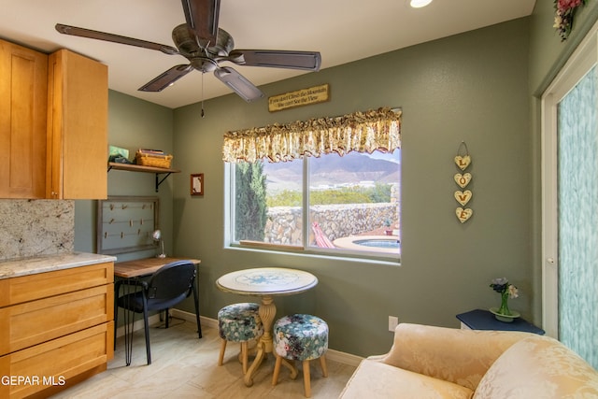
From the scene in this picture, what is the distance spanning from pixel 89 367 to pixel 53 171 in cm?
151

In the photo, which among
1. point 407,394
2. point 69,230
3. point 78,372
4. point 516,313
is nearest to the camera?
point 407,394

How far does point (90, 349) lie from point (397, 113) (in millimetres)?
2951

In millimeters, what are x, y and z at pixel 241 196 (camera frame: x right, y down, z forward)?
(-641, -31, 3242)

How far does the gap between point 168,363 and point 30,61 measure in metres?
2.61

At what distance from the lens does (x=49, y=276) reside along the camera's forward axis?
1.98m

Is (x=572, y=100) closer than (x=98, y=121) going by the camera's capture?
Yes

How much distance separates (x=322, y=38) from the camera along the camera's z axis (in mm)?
2100

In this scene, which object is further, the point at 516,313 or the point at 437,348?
the point at 516,313

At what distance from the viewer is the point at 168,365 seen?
95.5 inches

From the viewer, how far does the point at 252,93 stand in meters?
2.08

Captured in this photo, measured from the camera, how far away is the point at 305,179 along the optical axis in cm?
279

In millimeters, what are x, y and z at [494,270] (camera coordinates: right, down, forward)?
(1309, 475, 1945)

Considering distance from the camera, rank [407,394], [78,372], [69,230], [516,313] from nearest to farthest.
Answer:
[407,394], [516,313], [78,372], [69,230]

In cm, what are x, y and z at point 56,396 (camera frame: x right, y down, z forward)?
(-169, 137, 202)

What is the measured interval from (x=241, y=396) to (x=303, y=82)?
2588 millimetres

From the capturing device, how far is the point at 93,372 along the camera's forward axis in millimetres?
2271

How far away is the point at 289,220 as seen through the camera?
291cm

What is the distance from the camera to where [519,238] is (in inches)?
74.1

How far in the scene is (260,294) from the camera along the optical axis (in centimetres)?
200

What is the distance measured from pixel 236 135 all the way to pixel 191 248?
4.72 feet

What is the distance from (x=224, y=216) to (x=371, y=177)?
164 centimetres

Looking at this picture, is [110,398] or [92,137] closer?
[110,398]
